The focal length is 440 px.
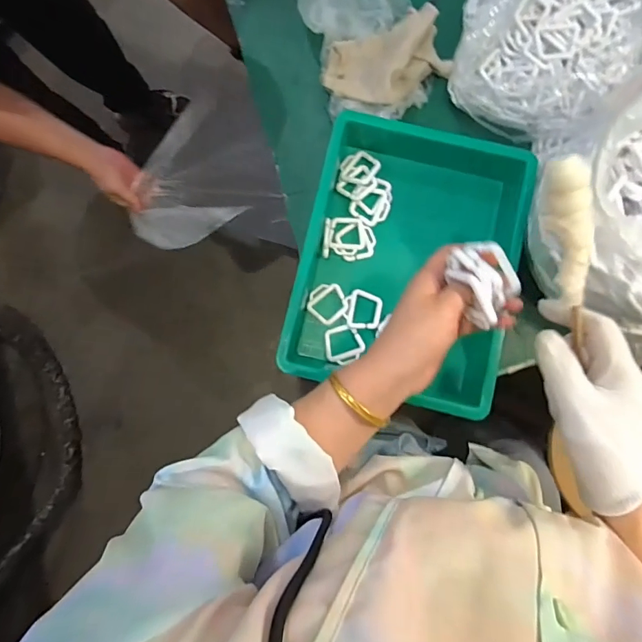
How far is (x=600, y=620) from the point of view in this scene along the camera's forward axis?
22.2 centimetres

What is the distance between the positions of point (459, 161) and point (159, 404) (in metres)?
1.264

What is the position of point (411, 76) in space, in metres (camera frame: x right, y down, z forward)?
(0.127, -0.346, 0.573)

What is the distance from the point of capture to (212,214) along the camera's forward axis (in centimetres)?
76.6

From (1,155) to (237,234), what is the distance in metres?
0.855

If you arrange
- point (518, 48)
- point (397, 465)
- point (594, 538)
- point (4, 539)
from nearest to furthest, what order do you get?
point (594, 538) < point (397, 465) < point (518, 48) < point (4, 539)

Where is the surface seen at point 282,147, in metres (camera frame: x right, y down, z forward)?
(-0.058, -0.265, 0.636)

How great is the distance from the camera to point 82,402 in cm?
144.4

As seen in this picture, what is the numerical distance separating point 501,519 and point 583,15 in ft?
2.039

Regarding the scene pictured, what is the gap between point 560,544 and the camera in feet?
0.820

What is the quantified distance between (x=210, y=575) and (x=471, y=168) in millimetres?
554

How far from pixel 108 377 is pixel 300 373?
1.139 metres

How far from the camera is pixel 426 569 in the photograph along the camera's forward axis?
21.3 centimetres

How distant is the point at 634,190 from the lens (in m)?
0.399

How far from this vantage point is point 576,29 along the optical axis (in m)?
0.501

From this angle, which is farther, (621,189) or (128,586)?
(621,189)

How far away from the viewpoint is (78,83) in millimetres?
1236

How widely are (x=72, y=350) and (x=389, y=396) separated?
4.485 feet

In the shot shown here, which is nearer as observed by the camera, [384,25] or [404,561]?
[404,561]

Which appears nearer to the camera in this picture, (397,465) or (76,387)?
(397,465)

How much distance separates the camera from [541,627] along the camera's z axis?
0.689 feet

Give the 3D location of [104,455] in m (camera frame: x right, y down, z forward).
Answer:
(-0.681, 0.412, 1.462)

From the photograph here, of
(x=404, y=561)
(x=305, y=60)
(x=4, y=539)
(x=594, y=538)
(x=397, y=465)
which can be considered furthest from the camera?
(x=4, y=539)
